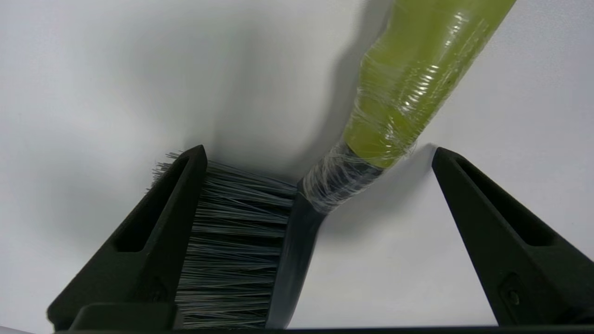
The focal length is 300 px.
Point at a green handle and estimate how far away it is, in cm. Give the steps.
Pixel: (417, 61)
Edges: (380, 37), (452, 89)
Apparent span = √((452 − 380)² + (89 − 37)²) = 89 px
Physical span ≈ 2.6 cm
Depth = focal length × physical span / apparent span = 300 × 2.6 / 89 = 8.8 cm
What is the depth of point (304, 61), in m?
0.113
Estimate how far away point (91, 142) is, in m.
0.151
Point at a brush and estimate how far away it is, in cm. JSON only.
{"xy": [261, 215], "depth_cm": 12.0}
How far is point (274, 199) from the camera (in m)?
0.121
